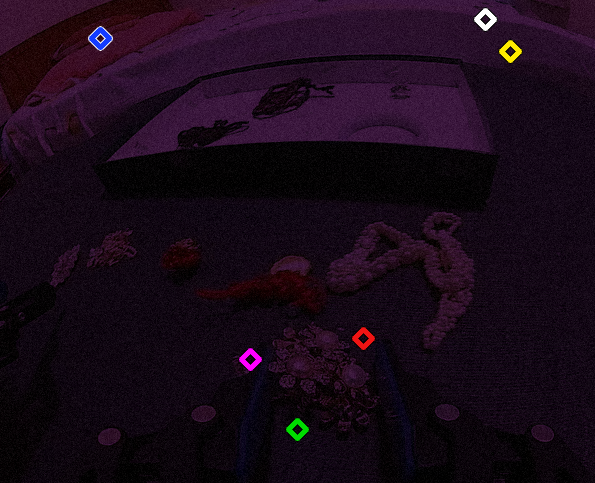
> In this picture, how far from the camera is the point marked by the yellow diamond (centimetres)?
35.8cm.
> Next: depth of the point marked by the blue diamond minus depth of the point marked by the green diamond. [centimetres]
93.6cm.
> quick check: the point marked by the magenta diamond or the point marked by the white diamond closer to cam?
The point marked by the magenta diamond.
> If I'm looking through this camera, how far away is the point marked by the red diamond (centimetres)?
13.2cm.
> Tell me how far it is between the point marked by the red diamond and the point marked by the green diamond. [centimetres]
4.8cm.
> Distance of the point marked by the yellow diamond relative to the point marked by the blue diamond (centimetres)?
152.1cm.
